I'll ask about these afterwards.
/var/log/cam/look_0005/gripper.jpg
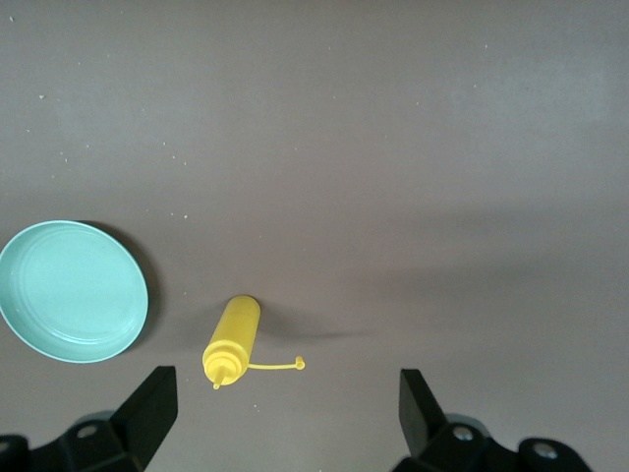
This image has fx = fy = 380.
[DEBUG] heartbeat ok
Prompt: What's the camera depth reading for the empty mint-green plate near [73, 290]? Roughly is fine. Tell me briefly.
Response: Close to 20 inches.

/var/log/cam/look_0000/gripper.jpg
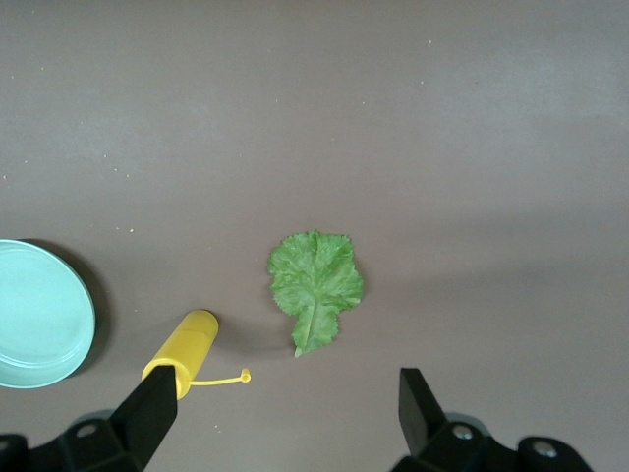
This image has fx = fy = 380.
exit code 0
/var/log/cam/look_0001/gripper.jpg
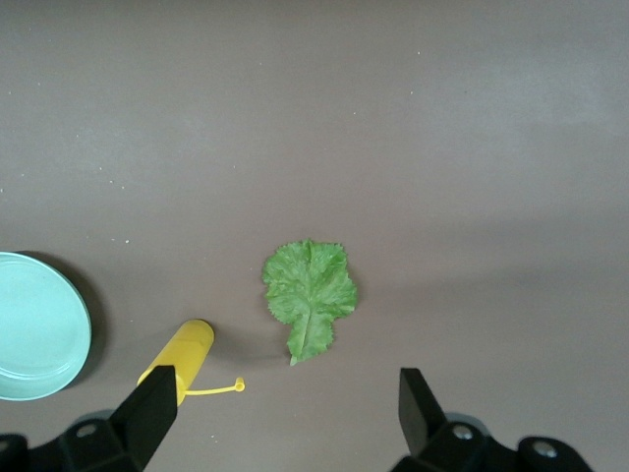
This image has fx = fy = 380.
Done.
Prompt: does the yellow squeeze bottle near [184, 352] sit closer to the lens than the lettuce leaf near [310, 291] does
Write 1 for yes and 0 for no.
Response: 1

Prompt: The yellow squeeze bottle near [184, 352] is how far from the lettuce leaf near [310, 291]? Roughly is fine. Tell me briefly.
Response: About 7 inches, straight-line.

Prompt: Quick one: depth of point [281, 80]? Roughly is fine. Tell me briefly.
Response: Roughly 18 inches from the viewpoint.

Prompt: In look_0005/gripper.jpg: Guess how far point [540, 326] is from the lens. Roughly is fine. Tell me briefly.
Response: Approximately 21 inches.

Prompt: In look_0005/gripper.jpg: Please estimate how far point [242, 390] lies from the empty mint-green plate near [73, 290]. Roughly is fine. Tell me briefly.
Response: Just about 11 inches.

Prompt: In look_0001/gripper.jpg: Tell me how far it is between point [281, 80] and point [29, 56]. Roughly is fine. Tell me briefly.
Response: Around 12 inches, point to point.

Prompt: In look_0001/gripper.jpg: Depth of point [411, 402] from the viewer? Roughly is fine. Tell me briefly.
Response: Roughly 5 inches from the viewpoint.

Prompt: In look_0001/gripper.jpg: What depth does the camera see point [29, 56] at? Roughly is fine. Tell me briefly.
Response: The camera is 18 inches from point [29, 56].

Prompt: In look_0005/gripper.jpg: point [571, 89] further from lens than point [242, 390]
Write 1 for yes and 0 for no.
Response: 0

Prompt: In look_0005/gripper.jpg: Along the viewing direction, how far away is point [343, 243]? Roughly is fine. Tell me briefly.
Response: Looks like 20 inches.

